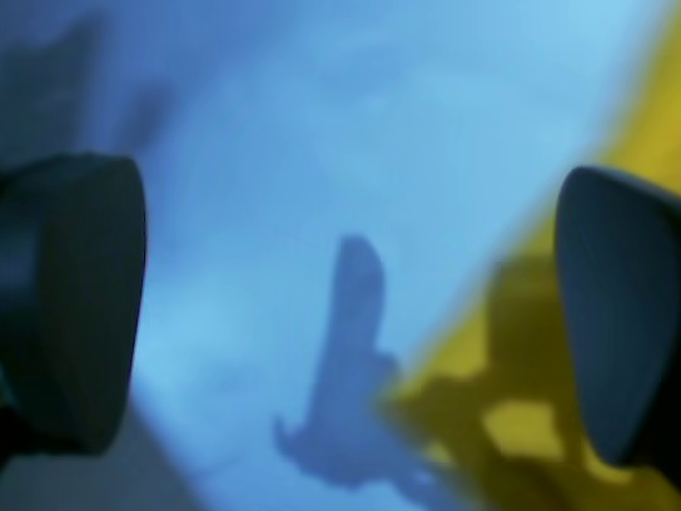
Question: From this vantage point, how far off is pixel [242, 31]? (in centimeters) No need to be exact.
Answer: 29

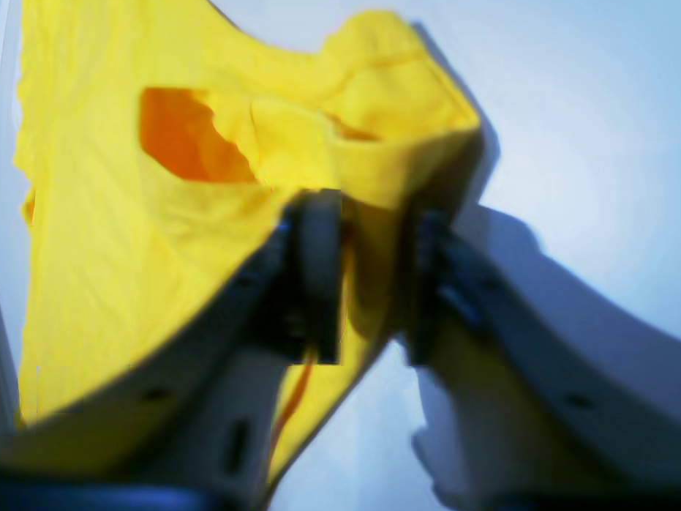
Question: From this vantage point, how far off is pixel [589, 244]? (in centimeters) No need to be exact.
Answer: 8

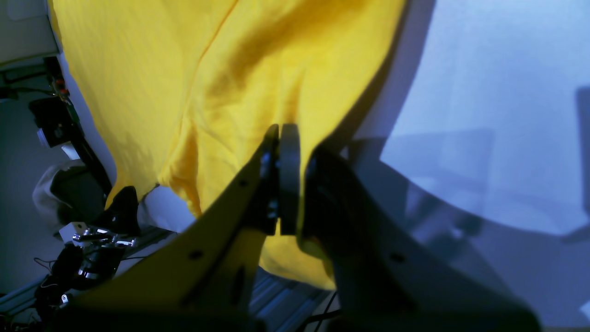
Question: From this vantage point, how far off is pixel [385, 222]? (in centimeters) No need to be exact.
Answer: 7

